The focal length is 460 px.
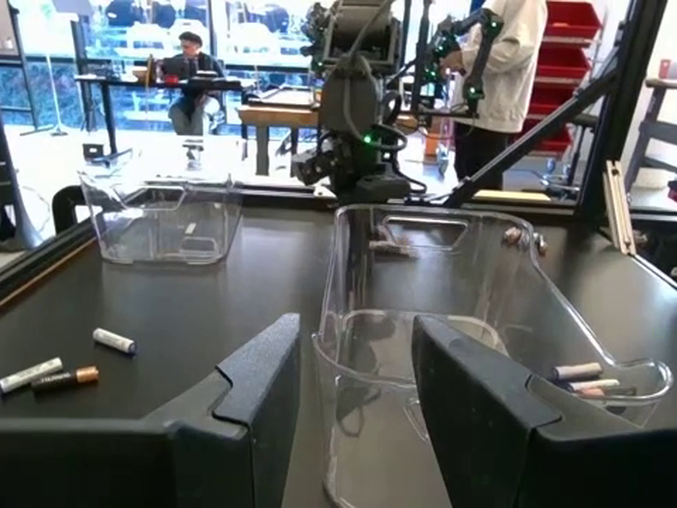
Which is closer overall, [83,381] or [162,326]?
[83,381]

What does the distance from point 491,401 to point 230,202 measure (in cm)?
52.2

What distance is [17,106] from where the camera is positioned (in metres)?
3.355

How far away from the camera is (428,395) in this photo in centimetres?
9.4

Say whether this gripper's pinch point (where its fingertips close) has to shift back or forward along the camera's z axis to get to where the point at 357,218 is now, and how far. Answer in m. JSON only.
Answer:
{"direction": "forward", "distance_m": 0.301}

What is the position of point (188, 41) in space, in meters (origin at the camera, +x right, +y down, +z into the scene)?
(-1.050, -1.480, 3.132)

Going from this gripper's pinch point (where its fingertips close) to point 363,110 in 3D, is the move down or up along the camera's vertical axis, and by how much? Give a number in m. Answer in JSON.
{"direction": "up", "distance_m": 0.167}

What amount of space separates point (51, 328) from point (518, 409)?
42.6cm

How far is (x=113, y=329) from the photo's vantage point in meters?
0.389

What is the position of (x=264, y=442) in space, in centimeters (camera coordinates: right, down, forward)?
(-1.1, 2.7, 6.5)

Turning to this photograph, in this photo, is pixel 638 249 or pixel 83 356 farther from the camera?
pixel 638 249

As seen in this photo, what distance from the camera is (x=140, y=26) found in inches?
125.86

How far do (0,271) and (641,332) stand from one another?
0.649m

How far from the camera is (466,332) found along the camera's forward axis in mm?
414

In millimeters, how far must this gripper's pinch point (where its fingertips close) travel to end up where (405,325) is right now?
315

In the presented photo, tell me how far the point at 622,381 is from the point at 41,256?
584 mm

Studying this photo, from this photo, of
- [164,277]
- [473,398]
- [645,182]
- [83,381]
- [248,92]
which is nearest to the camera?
[473,398]

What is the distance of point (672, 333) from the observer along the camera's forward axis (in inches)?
17.05

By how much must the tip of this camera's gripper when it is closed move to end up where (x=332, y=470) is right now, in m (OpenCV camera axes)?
(-0.009, 0.108, 0.158)

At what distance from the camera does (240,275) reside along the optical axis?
0.491m

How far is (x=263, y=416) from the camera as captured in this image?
2.50 inches

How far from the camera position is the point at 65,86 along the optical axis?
332.1 cm

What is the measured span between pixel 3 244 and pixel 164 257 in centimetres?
203.1

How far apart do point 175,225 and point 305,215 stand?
0.214 m

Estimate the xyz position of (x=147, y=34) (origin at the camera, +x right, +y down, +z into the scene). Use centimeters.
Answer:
(-137.8, -157.9, 321.5)

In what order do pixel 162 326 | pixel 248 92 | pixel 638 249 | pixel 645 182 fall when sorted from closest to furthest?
pixel 162 326
pixel 638 249
pixel 645 182
pixel 248 92

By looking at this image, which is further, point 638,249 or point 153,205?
point 638,249
